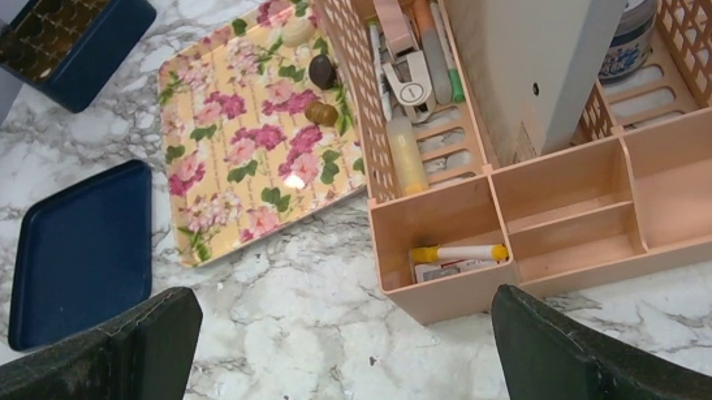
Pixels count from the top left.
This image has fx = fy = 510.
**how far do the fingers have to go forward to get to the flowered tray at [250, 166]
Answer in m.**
0.305 meters.

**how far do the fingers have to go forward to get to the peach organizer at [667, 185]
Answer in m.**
0.165 meters.

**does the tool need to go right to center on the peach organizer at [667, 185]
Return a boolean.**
True

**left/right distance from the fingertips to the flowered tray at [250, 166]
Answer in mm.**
107 millimeters left.

